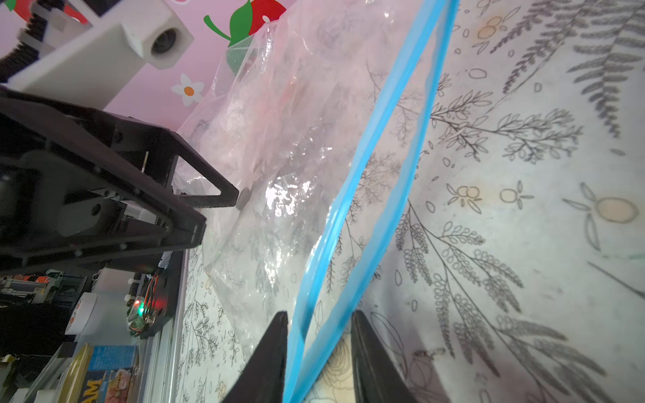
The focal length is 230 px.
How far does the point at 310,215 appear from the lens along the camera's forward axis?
17.1 cm

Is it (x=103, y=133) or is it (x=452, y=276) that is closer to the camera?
(x=452, y=276)

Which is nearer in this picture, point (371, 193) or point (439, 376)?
point (439, 376)

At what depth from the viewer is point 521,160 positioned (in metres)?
0.096

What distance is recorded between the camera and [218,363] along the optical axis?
17.8 cm

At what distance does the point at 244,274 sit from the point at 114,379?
0.198 m

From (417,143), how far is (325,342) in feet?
0.379

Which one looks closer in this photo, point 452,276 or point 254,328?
point 452,276

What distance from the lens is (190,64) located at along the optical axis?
0.455 m

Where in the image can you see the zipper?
[363, 146]

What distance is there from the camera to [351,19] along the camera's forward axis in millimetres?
239

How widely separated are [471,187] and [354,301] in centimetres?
7.9

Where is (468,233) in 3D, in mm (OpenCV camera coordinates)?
(66, 15, 99)

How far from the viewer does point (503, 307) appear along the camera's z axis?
8.4 cm

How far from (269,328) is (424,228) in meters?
0.082

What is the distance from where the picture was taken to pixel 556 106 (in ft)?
0.312

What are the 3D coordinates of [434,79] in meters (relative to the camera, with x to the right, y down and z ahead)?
(0.071, -0.067, 0.139)

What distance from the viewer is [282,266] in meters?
0.171
